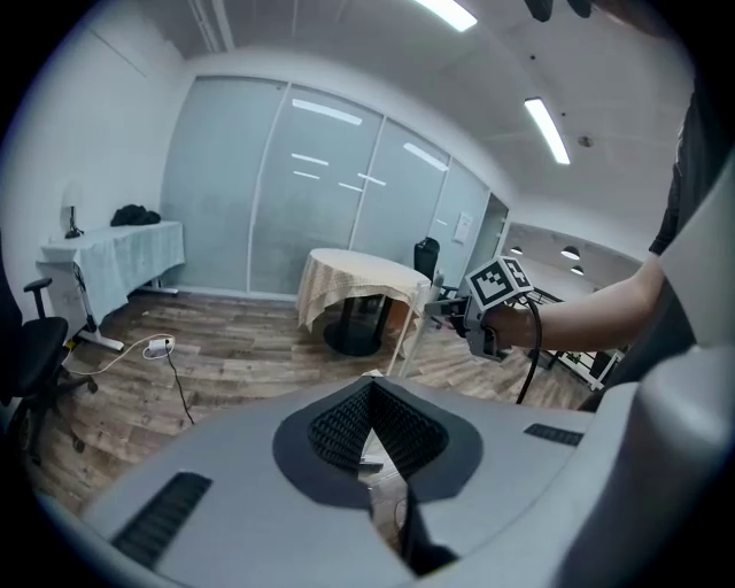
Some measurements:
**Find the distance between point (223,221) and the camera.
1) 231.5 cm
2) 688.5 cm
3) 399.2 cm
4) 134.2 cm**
4) 134.2 cm

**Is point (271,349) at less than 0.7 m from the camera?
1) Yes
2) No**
2) No

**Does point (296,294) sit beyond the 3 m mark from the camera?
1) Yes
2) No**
2) No

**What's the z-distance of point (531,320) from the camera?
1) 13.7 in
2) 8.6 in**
2) 8.6 in

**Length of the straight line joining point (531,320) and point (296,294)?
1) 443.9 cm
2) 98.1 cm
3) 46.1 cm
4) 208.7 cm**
4) 208.7 cm

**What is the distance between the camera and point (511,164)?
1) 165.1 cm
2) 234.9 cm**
2) 234.9 cm

